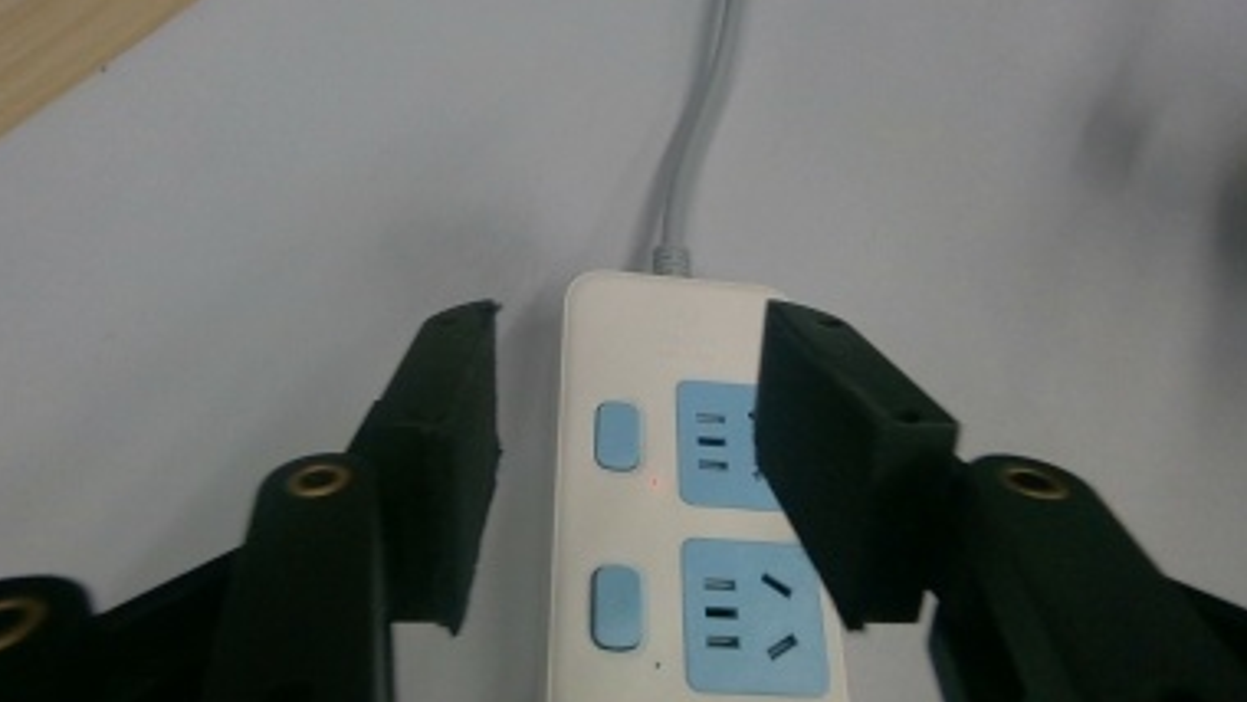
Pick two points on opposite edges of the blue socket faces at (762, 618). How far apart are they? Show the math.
True span ≈ 3.4 cm
Opposite edges: (684, 618), (822, 618)
Span in the image = 822 − 684 = 138 px
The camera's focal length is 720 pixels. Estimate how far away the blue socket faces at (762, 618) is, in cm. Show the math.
Depth = focal length × true span ÷ span in the image = 720 × 3.4 ÷ 138 = 17.7 cm
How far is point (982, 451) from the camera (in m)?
0.231
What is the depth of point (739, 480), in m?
0.186
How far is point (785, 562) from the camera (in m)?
0.177
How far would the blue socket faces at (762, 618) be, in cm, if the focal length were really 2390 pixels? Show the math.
Depth = focal length × true span ÷ span in the image = 2390 × 3.4 ÷ 138 = 58.9 cm
